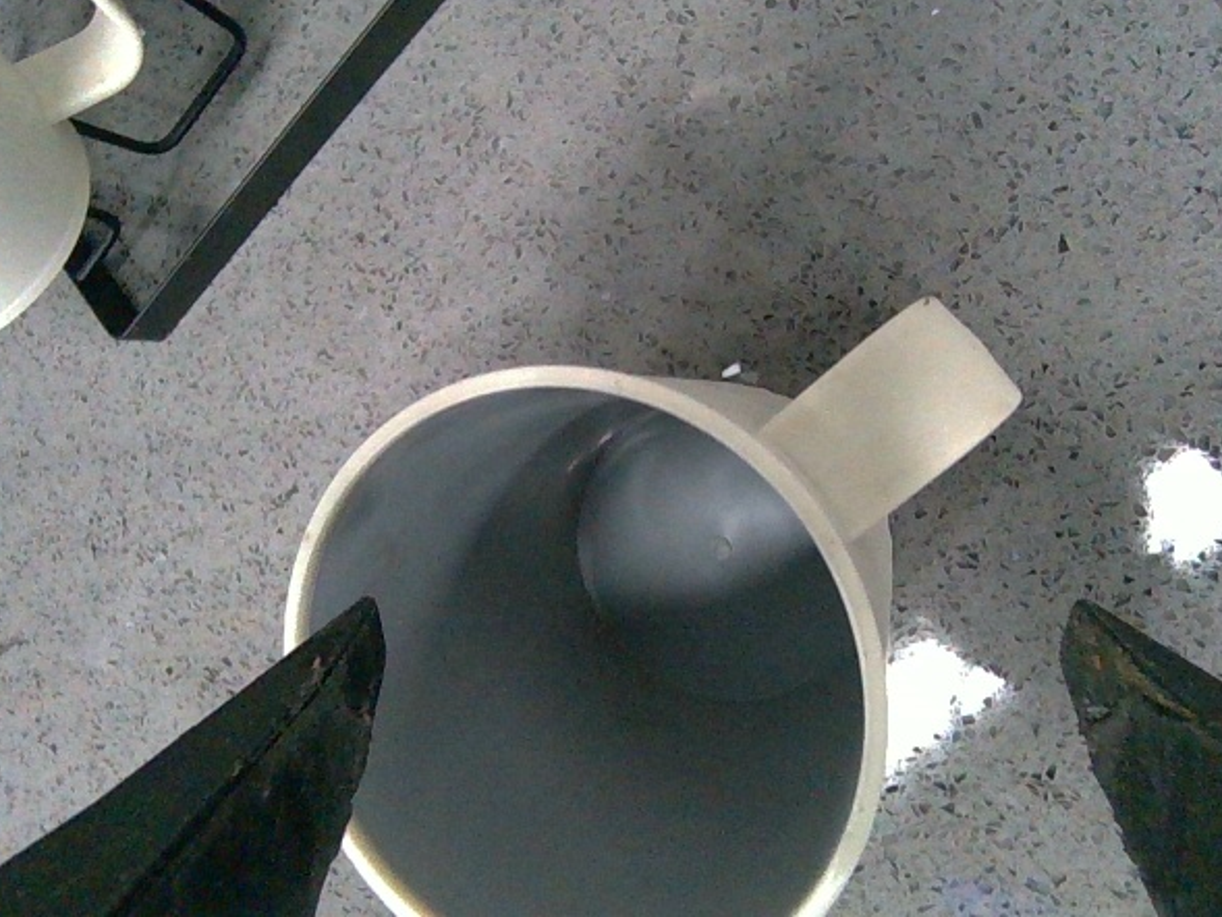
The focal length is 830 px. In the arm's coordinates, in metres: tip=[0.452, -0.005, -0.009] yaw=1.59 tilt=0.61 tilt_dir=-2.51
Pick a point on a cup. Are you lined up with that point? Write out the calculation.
Cup: at (594, 608)
Going straight down, the gripper lands at: (820, 514)
Offset right in the image ≈ -0.054 m
Offset up in the image ≈ -0.027 m
Image right, in the arm's axes = (cos(yaw), sin(yaw)) = (cos(1.59), sin(1.59)) = (-0.019, 1.000)
Image up, in the arm's axes = (-sin(yaw), cos(yaw)) = (-1.000, -0.019)
Move = offset right × image right + offset up × image up = -0.054 × (-0.019, 1.000) + (-0.027) × (-1.000, -0.019) = (0.028, -0.053) m
New position = tip + move = (0.452, -0.005) + (0.028, -0.053) = (0.480, -0.058) m
Distance to move = √(0.028² + (-0.053)²) = 0.060 m
Lined up (within 0.02 m)? 0.060 ≥ 0.02, so no
